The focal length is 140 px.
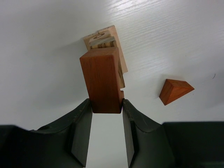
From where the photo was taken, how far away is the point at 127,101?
13.4 centimetres

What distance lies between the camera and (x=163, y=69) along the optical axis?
245 millimetres

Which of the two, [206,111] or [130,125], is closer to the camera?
[130,125]

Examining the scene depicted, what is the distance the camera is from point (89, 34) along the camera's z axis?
20.6cm

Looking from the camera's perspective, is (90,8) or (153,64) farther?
(153,64)

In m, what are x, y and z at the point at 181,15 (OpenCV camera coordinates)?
(0.102, -0.103, 0.204)

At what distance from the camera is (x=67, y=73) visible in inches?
9.19

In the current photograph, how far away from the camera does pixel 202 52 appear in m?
0.235

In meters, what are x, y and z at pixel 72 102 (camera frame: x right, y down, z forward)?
(-0.079, 0.035, 0.262)

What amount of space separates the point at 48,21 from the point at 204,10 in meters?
0.230

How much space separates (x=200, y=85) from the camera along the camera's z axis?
26.8cm

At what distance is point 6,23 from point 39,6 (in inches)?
2.13

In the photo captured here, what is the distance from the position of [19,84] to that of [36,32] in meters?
0.099

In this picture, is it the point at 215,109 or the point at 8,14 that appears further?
the point at 215,109

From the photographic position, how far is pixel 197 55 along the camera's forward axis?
0.238m

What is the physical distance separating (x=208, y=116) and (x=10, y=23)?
414 mm

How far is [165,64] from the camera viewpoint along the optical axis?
9.48 inches
